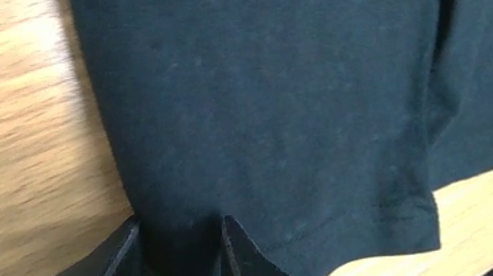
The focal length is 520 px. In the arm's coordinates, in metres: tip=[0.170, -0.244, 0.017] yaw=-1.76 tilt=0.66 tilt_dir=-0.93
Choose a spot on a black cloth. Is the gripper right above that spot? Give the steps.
Black cloth: at (331, 29)
Going straight down, the gripper lands at: (178, 227)
Offset right in the picture ≈ 0.049 m
Offset up in the picture ≈ 0.052 m
Picture right, in the arm's axes = (cos(yaw), sin(yaw)) = (cos(-1.76), sin(-1.76)) = (-0.188, -0.982)
Picture up, in the arm's axes = (-sin(yaw), cos(yaw)) = (0.982, -0.188)
Move = offset right × picture right + offset up × picture up = 0.049 × (-0.188, -0.982) + 0.052 × (0.982, -0.188) = (0.042, -0.058) m
Goal = tip + move = (0.170, -0.244) + (0.042, -0.058) = (0.212, -0.302) m
Length of the move = √(0.042² + (-0.058)²) = 0.072 m
Lined up (within 0.02 m)? 0.072 ≥ 0.02, so no
